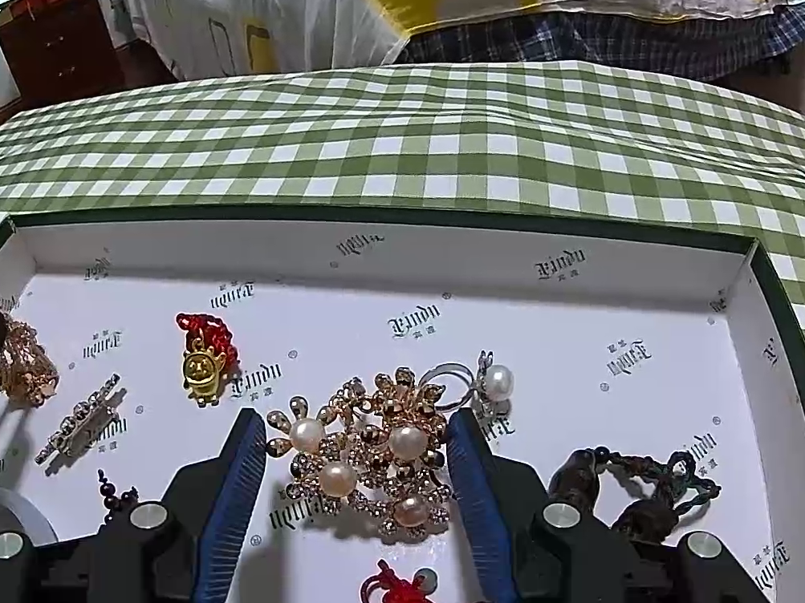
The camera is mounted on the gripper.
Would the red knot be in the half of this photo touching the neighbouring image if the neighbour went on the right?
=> no
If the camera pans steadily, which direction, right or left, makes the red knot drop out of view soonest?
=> right
